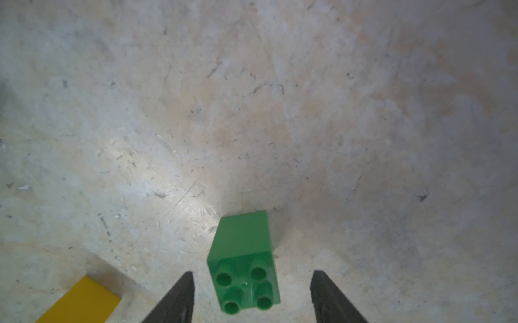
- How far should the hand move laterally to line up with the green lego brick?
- Left 6mm.
